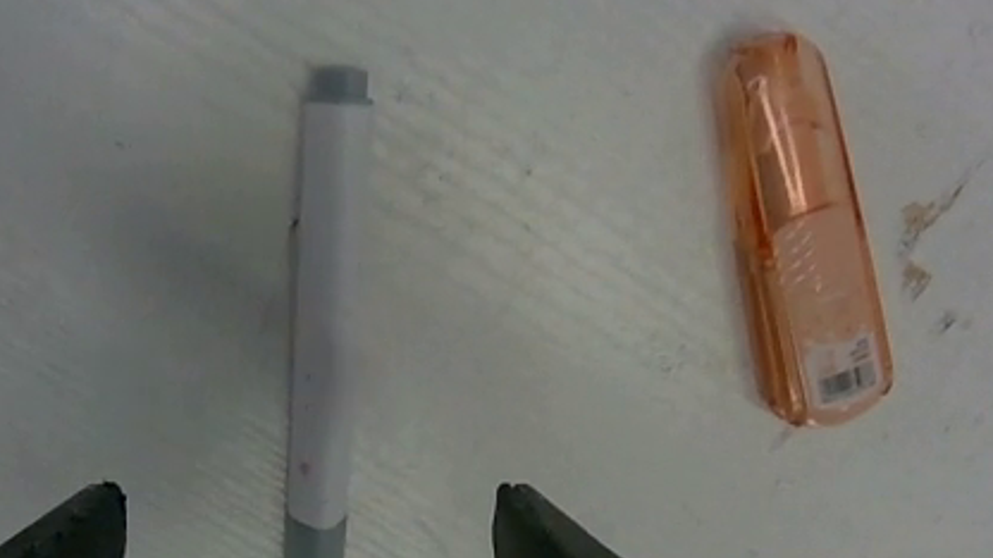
if the hand moves 73 millimeters straight ahead, does it still fall short of the white pen at (323, 339) no
Along the approach axis, how far is the short thick orange marker at (808, 232) ahead of the jaws? In millimeters, please. Just the number. 64
Looking at the image, does the short thick orange marker at (808, 232) sit to the right of the end effector? yes
